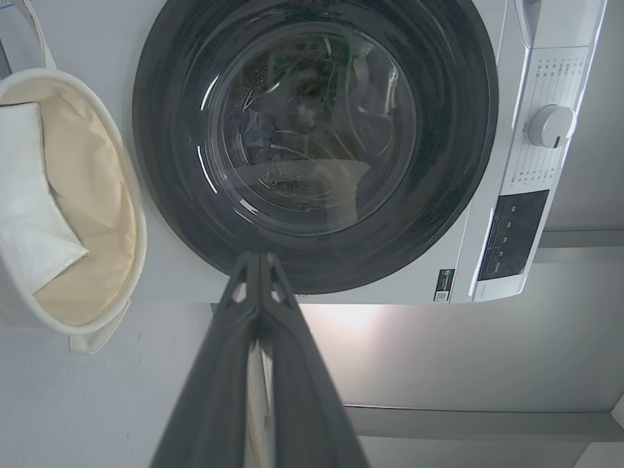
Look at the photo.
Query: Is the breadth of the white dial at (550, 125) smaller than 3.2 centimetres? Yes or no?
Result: No
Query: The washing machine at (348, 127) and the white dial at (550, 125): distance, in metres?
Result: 0.250 metres
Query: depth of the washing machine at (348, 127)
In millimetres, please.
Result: 475 millimetres
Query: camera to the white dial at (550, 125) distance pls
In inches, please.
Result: 15.1 inches
